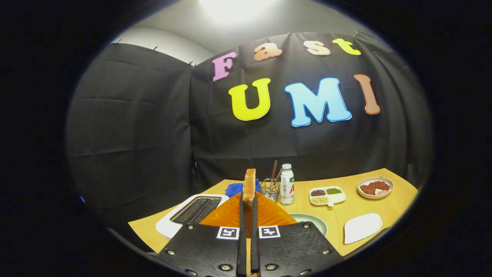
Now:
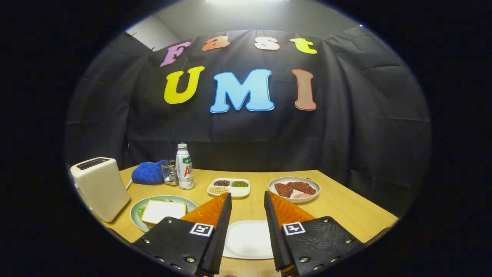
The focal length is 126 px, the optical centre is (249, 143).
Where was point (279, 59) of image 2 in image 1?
[337, 64]
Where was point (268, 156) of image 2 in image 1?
[349, 162]
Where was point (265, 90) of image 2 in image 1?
[340, 99]
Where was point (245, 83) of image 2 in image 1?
[319, 93]
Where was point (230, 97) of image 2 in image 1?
[310, 110]
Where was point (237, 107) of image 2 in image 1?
[319, 119]
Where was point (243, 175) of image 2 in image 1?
[329, 182]
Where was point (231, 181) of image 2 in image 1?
[324, 189]
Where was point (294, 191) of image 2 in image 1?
[376, 189]
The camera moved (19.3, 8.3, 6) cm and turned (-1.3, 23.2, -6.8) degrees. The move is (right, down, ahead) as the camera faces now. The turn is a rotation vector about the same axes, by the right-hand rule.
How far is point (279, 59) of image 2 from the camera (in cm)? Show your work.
In image 1: (337, 64)
Lens distortion: too large to triangulate
Estimated depth ~ 62.3 cm
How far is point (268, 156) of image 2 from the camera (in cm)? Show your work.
In image 1: (349, 162)
Lens distortion: too large to triangulate
Estimated depth ~ 66.8 cm
